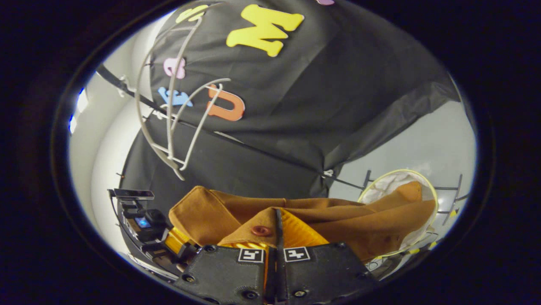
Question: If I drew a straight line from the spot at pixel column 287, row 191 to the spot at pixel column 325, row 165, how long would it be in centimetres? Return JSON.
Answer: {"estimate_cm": 50.9}

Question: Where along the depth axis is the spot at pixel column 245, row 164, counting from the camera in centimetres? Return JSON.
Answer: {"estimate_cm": 107.1}

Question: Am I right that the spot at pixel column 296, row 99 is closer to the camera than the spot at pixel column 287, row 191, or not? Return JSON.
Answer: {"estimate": true}

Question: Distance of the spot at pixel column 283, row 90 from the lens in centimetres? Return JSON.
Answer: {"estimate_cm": 67.6}

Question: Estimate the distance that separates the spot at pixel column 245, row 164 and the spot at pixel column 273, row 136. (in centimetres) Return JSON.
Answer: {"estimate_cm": 33.6}

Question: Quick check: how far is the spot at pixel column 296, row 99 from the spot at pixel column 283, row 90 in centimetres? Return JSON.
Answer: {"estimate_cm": 10.7}

